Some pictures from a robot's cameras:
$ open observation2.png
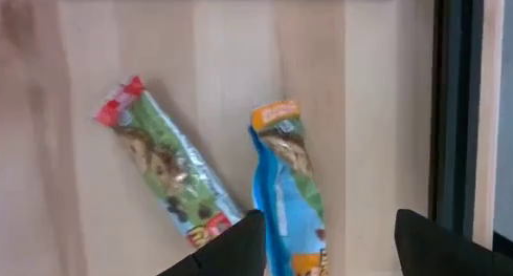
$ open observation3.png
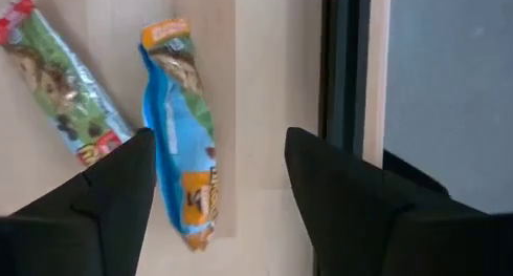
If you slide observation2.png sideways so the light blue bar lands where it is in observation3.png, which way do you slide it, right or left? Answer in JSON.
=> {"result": "left"}
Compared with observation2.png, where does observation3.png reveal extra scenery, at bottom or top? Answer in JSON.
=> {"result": "bottom"}
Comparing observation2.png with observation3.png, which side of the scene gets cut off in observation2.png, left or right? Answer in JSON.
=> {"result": "right"}
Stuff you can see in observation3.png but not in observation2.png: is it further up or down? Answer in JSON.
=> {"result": "down"}
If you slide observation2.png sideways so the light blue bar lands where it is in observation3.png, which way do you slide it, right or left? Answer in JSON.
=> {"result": "left"}
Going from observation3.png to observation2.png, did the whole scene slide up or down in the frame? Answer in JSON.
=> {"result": "down"}
